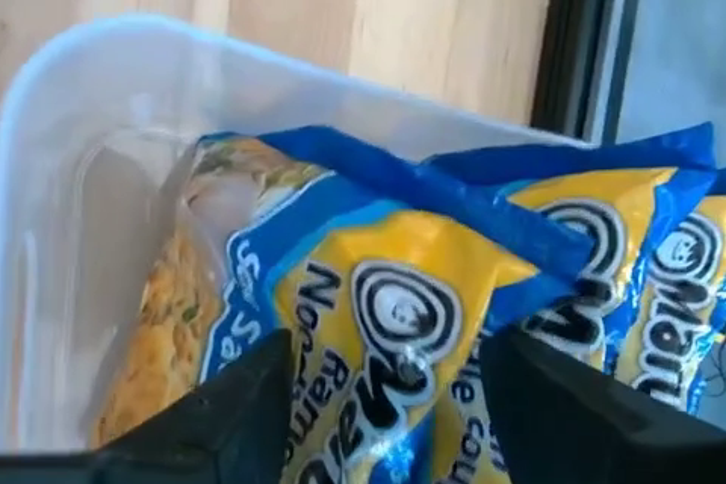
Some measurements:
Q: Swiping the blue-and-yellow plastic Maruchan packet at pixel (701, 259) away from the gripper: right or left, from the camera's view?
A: Right.
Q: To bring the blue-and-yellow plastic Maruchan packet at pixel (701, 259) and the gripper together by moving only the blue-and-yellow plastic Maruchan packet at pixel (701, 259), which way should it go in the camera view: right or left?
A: Left.
